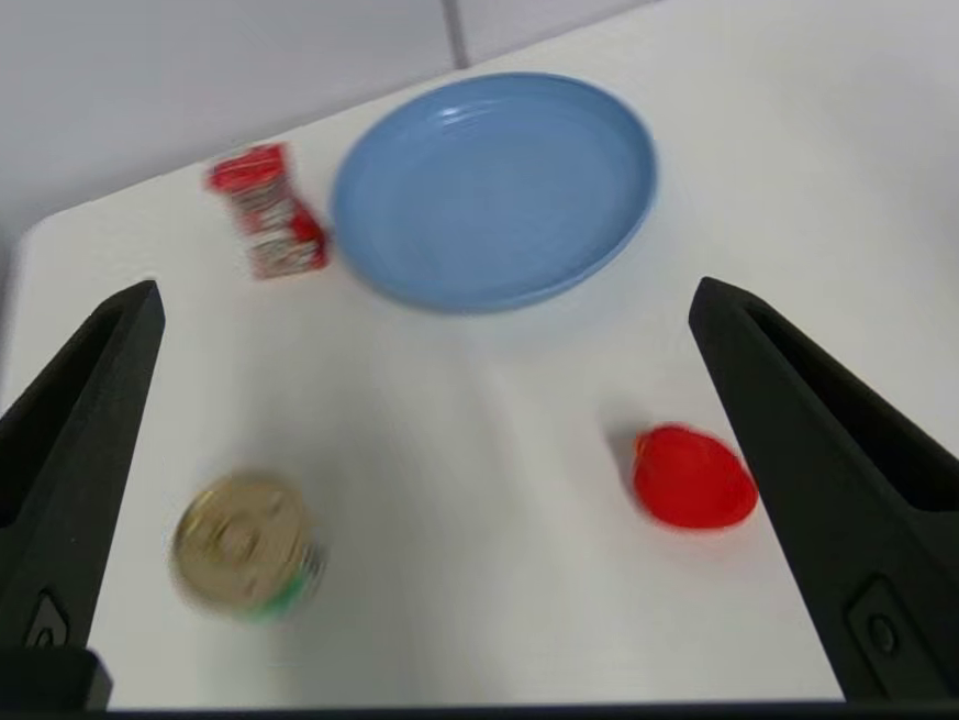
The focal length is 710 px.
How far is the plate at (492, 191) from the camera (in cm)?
43.2
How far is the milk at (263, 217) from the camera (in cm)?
43.2
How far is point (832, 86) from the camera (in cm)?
44.3
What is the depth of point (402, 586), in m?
0.327
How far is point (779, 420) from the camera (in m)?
0.095
